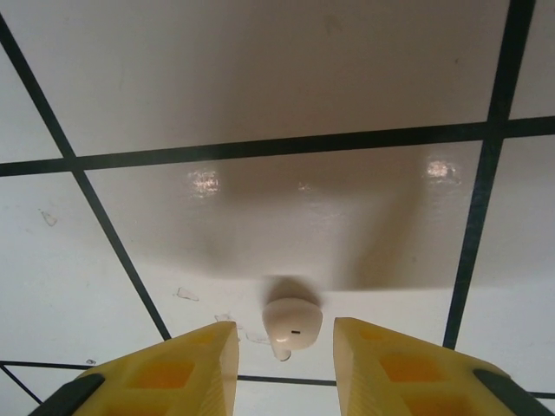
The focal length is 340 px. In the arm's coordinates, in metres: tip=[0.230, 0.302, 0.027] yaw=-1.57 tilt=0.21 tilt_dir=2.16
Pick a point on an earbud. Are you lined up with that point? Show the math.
Earbud: pixel (291, 320)
Where the gripper would land: (287, 323)
Error right in the image ~ 0.001 m
Error up in the image ~ 0.001 m
Image right, in the arm's axes = (cos(yaw), sin(yaw)) = (cos(-1.57), sin(-1.57)) = (0.001, -1.000)
Image up, in the arm's axes = (-sin(yaw), cos(yaw)) = (1.000, 0.001)
Move = error right * image right + error up * image up = 0.001 * (0.001, -1.000) + 0.001 * (1.000, 0.001) = (0.001, -0.001) m
Goal = tip + move = (0.230, 0.302) + (0.001, -0.001) = (0.231, 0.301) m
Distance to move = sqrt(0.001**2 + (-0.001)**2) = 0.001 m
Lined up (within 0.02 m)? 0.001 < 0.02, so yes
